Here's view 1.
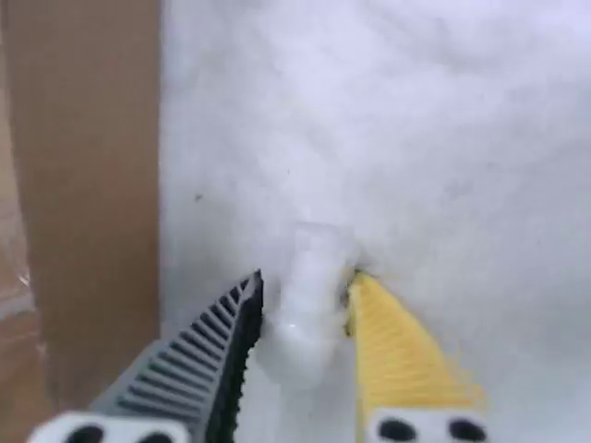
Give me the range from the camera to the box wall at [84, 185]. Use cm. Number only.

12

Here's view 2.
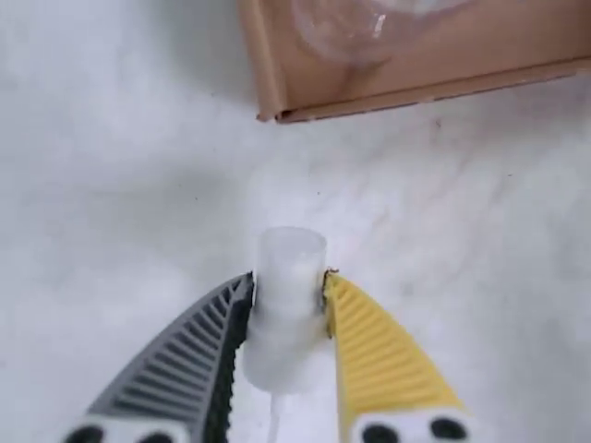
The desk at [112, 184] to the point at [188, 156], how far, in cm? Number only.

3

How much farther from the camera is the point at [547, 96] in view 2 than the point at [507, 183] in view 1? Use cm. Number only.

4

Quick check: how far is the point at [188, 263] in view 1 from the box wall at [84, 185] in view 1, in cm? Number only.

4

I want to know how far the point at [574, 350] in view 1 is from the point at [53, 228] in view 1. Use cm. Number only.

15

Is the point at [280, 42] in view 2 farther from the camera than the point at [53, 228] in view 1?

yes

